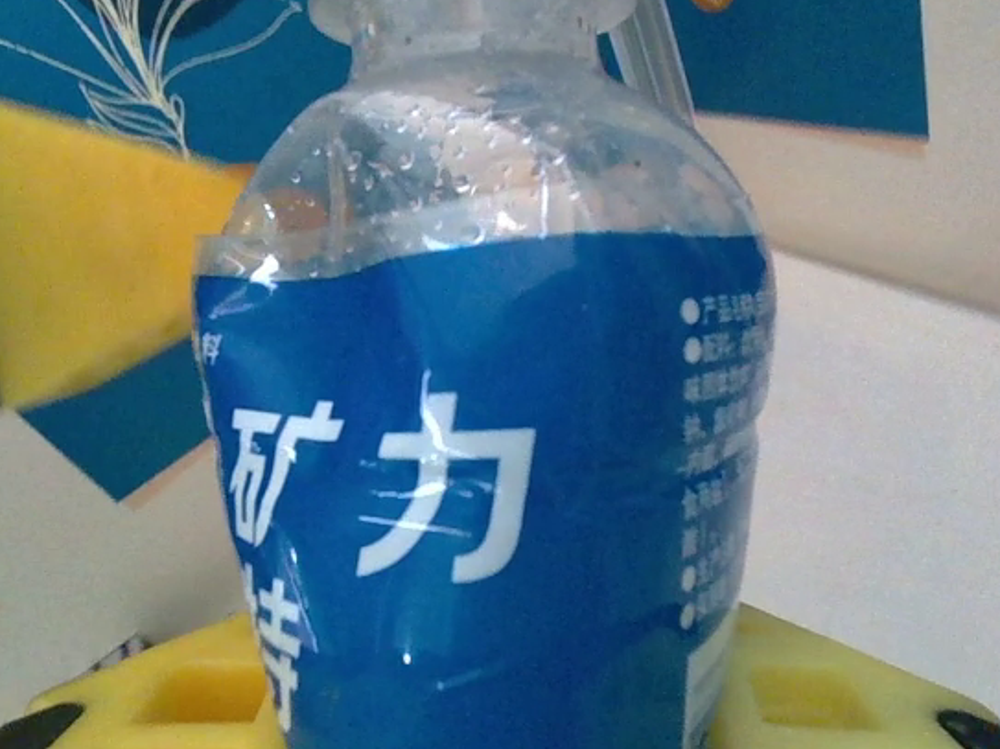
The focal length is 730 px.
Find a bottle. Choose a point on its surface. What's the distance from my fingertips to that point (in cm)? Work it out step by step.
Where the fingertips would meet: pixel (507, 628), depth ≈ 9.4 cm
Bottle: pixel (487, 288), depth ≈ 4.9 cm
Ahead = object depth - fingertip depth = 4.9 - 9.4 = -4.5 cm
Right of the fingertips ≈ -0.2 cm
Down from the fingertips ≈ -3.9 cm
Distance = √(ahead² + right² + down²) = √((-4.5)² + (-0.2)² + (-3.9)²) = 6.0 cm
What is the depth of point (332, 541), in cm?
5.2
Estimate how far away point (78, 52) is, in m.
0.495
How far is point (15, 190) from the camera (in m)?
0.128
